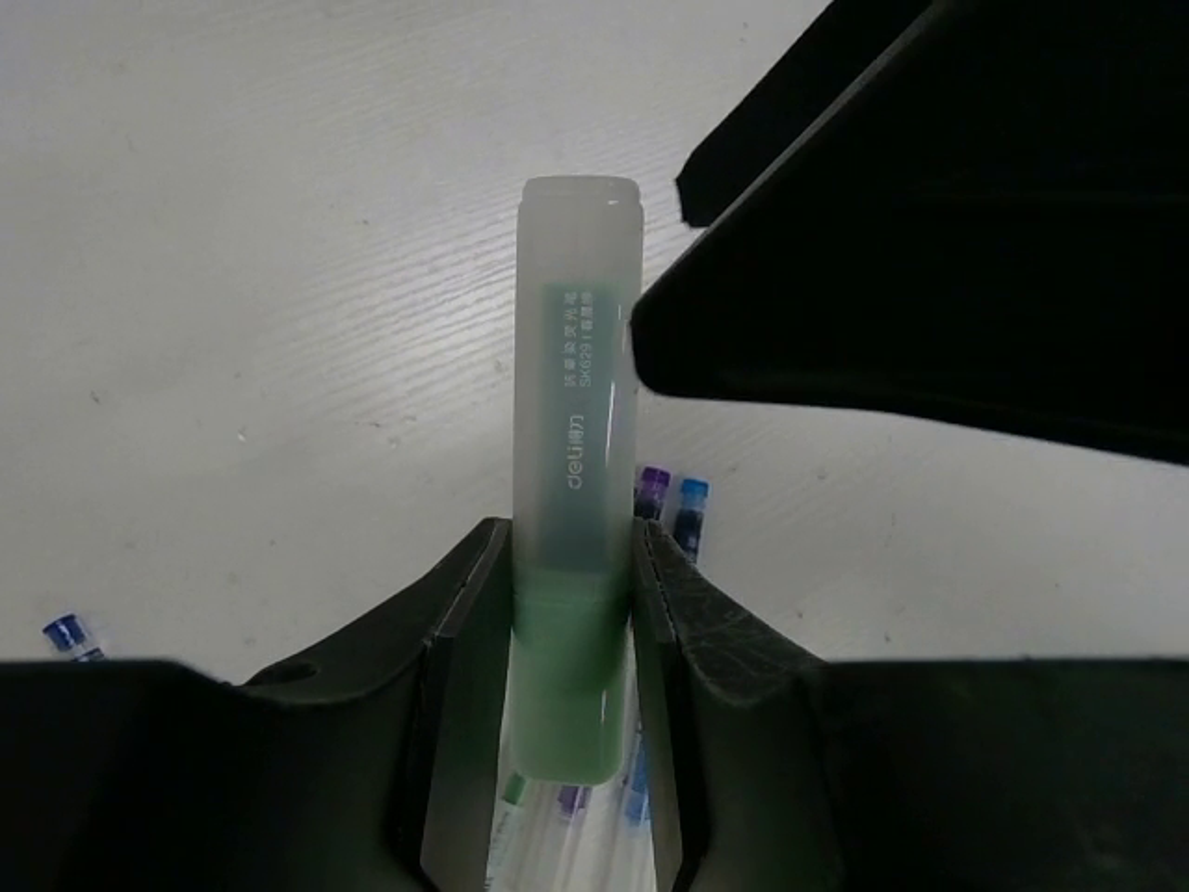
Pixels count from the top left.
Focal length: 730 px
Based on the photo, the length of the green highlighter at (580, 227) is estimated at 11.5 centimeters.
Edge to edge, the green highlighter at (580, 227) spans 2.2 centimeters.
